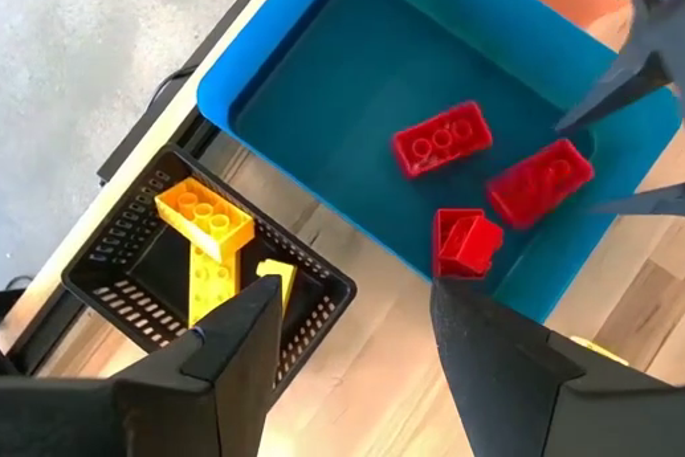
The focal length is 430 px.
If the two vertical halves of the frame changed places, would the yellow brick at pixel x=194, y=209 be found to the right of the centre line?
yes
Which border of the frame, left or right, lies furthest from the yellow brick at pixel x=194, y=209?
right
